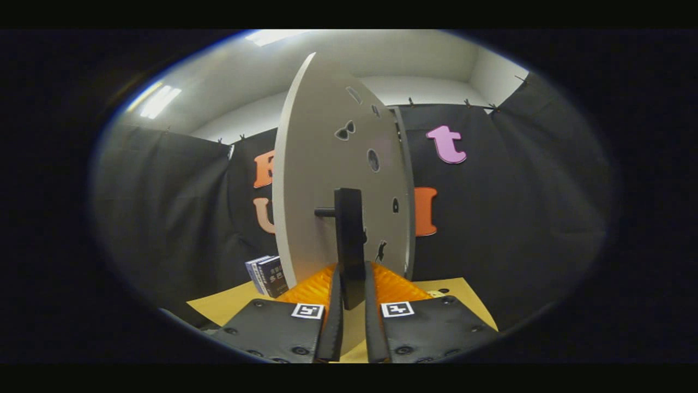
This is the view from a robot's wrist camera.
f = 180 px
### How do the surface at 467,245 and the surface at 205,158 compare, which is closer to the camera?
The surface at 467,245 is nearer.

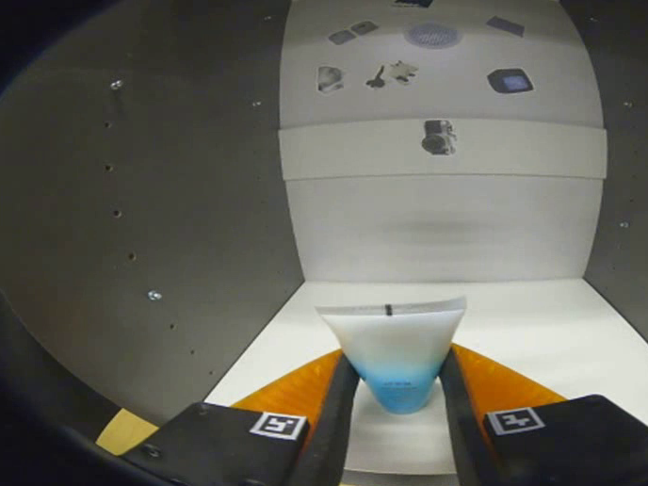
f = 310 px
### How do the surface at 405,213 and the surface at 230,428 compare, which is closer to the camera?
The surface at 230,428 is nearer.

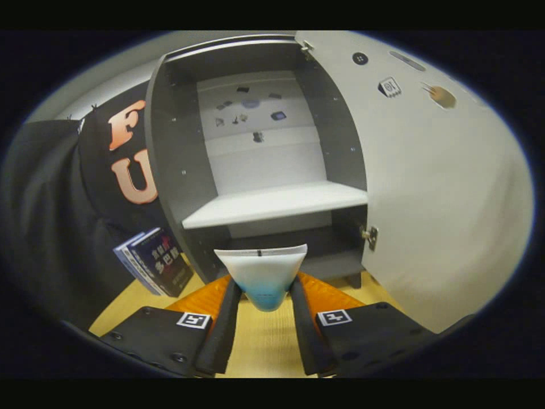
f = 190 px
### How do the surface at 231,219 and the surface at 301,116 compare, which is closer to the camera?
The surface at 231,219 is nearer.

